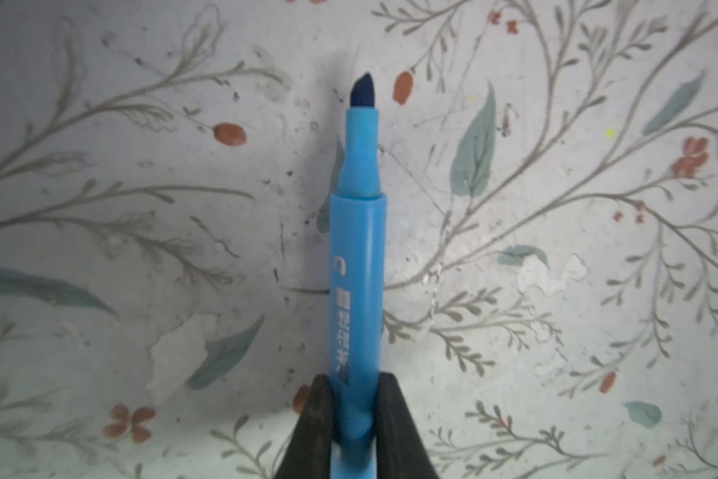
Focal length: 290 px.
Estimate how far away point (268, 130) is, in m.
0.080
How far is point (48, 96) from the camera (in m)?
0.069
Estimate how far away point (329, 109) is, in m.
0.081
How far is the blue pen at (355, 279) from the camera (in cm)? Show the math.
Actual size ~ 1.4 cm
Edge pixels: (330, 279), (383, 280)
Apparent size = sqrt((383 - 330)**2 + (280 - 279)**2) = 53 px
Depth = focal length * actual size / apparent size = 290 * 1.4 / 53 = 7.7 cm
